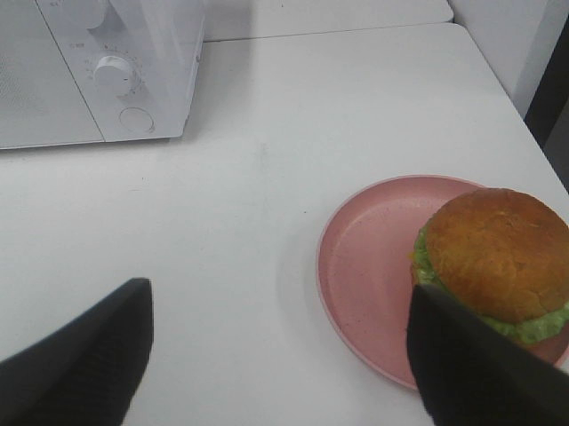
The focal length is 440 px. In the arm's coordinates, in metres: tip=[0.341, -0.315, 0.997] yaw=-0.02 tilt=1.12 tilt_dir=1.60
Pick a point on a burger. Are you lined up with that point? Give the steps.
Burger: pixel (499, 254)
Where the gripper would land if lowered straight down: below the picture
Offset right in the picture ~ 0.126 m
Offset up in the picture ~ 0.103 m
Picture right, in the arm's axes = (cos(yaw), sin(yaw)) = (cos(-0.02), sin(-0.02)) = (1.000, -0.020)
Picture up, in the arm's axes = (-sin(yaw), cos(yaw)) = (0.020, 1.000)
Move = offset right * picture right + offset up * picture up = 0.126 * (1.000, -0.020) + 0.103 * (0.020, 1.000) = (0.128, 0.100) m
New position = tip + move = (0.341, -0.315) + (0.128, 0.100) = (0.469, -0.215) m
Distance to move = sqrt(0.128**2 + 0.100**2) = 0.162 m
Lined up (within 0.02 m)? 0.162 >= 0.02, so no
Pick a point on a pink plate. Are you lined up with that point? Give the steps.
Pink plate: pixel (372, 266)
Where the gripper would land if lowered straight down: below the picture
Offset right in the picture ~ 0.066 m
Offset up in the picture ~ 0.164 m
Picture right, in the arm's axes = (cos(yaw), sin(yaw)) = (cos(-0.02), sin(-0.02)) = (1.000, -0.020)
Picture up, in the arm's axes = (-sin(yaw), cos(yaw)) = (0.020, 1.000)
Move = offset right * picture right + offset up * picture up = 0.066 * (1.000, -0.020) + 0.164 * (0.020, 1.000) = (0.069, 0.163) m
New position = tip + move = (0.341, -0.315) + (0.069, 0.163) = (0.410, -0.152) m
Distance to move = sqrt(0.069**2 + 0.163**2) = 0.177 m
Lined up (within 0.02 m)? 0.177 >= 0.02, so no
